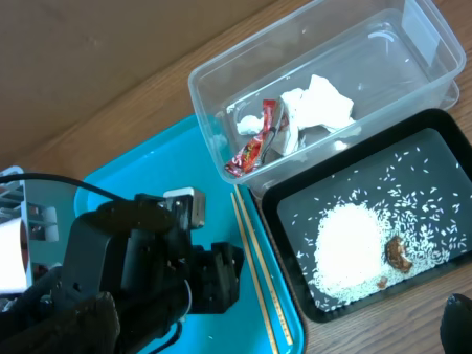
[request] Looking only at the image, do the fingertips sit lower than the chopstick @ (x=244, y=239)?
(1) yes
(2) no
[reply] (1) yes
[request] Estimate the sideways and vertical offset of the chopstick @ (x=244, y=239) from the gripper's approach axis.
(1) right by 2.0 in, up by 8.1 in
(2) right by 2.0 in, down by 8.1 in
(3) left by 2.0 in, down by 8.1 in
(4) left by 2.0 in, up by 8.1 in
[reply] (3) left by 2.0 in, down by 8.1 in
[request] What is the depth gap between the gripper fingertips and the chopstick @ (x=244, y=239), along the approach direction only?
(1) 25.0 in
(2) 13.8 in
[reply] (2) 13.8 in
